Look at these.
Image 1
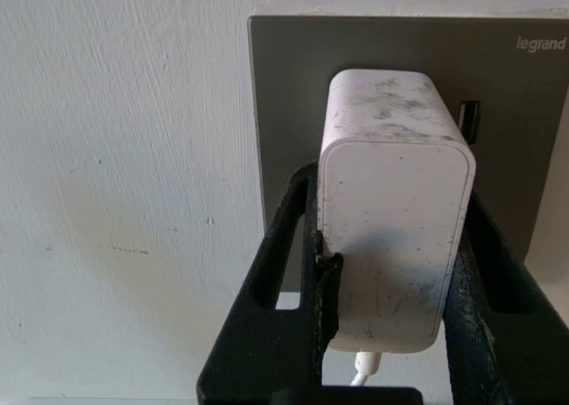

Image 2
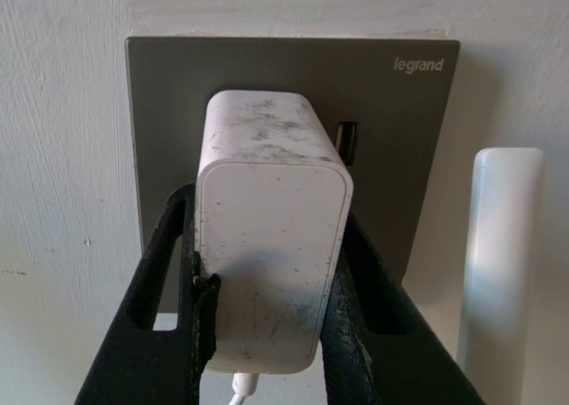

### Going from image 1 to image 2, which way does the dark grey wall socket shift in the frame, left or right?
left

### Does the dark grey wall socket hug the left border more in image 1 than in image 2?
no

